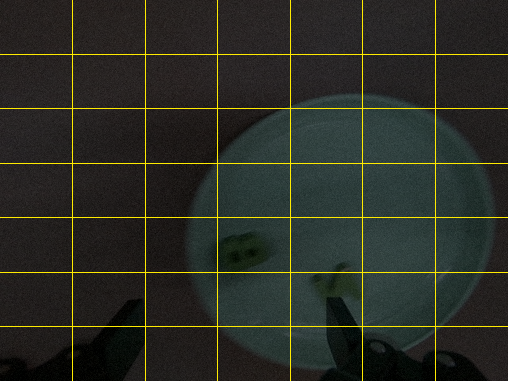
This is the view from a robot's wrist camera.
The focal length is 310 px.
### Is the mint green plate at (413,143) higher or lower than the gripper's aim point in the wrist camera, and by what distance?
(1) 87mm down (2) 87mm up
(2)

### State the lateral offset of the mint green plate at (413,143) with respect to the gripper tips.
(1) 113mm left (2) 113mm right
(2)

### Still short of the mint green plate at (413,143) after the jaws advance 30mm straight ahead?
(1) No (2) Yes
(2)

